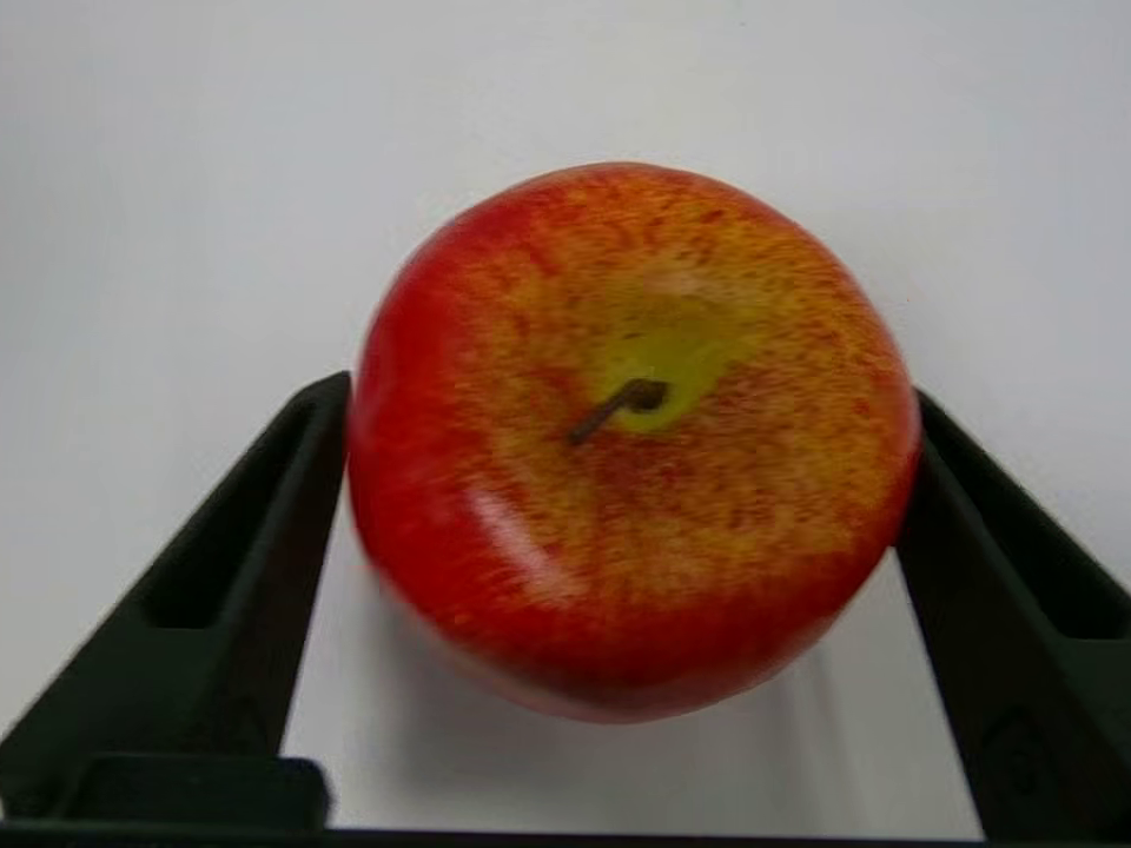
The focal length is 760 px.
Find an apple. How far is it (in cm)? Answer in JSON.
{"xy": [632, 428], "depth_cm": 9.0}
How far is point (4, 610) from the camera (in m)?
0.149
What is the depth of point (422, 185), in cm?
19.2
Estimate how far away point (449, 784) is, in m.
0.142
